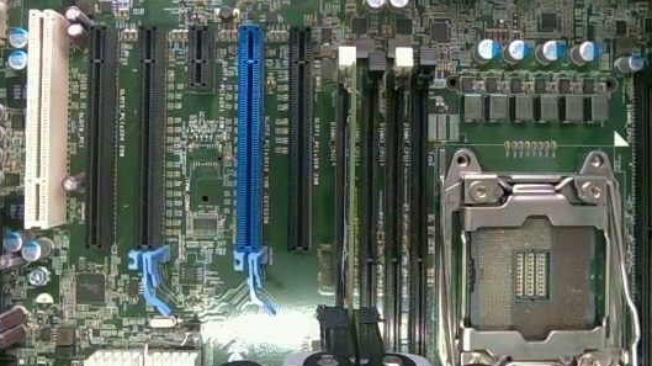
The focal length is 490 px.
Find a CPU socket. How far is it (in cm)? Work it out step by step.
Position in the image: (533, 254)
Endpoints: (440, 273), (627, 276)
Apparent size = sqrt((627 - 440)^2 + (276 - 273)^2) = 187 px
True size: about 7.7 cm
Distance from the camera = focal length * true size / apparent size = 490 * 7.7 / 187 = 20.2 cm
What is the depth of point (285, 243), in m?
0.20
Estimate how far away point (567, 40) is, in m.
0.20
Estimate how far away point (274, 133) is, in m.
0.20
